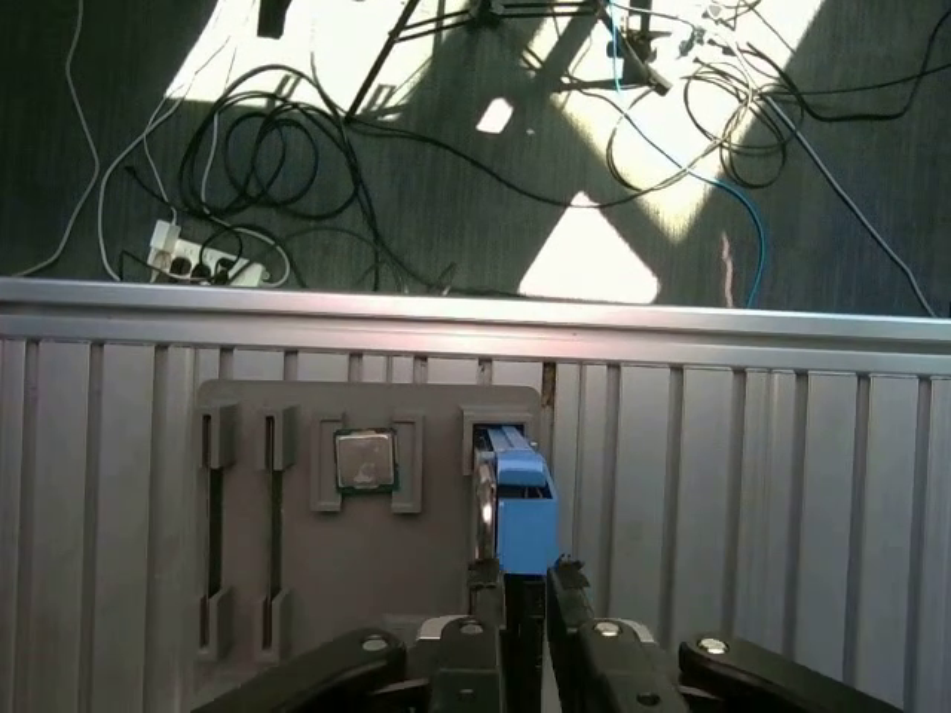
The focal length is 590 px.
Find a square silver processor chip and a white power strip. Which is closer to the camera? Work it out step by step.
Square silver processor chip: at (364, 452), depth ≈ 34.0 cm
White power strip: at (167, 245), depth ≈ 117.2 cm
Depths: 34.0 < 117.2
Closer to the camera: square silver processor chip
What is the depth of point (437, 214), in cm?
118.1
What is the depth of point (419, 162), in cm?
118.0
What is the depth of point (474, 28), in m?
1.175
